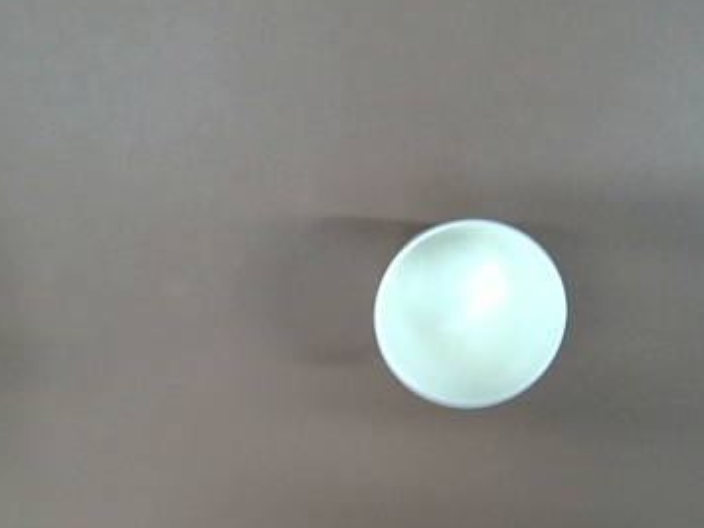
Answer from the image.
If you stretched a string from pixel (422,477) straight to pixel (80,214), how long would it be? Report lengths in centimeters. approximately 22.6 centimeters
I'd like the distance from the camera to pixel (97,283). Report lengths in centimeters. approximately 38.9 centimeters
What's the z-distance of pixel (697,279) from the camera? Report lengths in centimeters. approximately 39.8 centimeters
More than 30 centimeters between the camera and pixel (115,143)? yes
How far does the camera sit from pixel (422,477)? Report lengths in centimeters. approximately 41.0 centimeters
